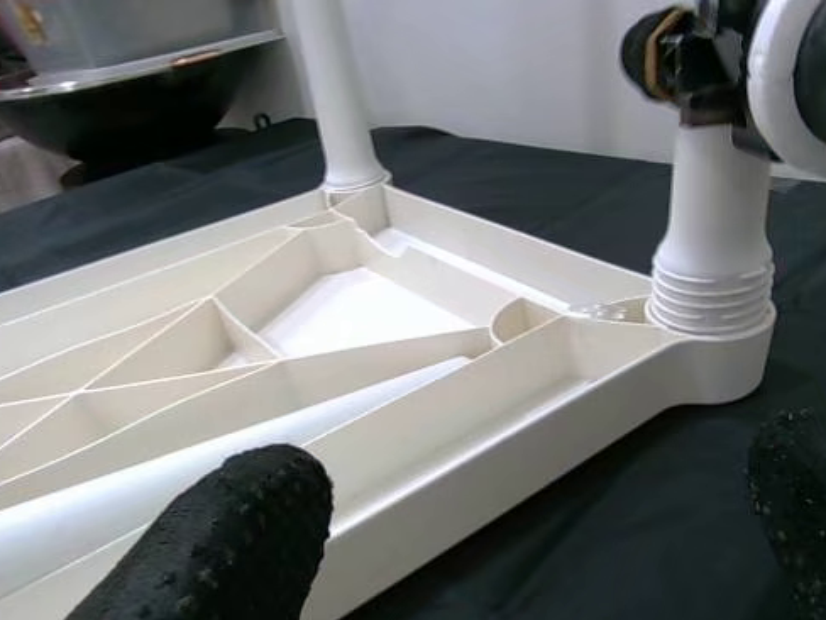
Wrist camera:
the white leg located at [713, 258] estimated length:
8cm.
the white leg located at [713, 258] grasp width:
4cm.
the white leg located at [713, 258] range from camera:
26cm.
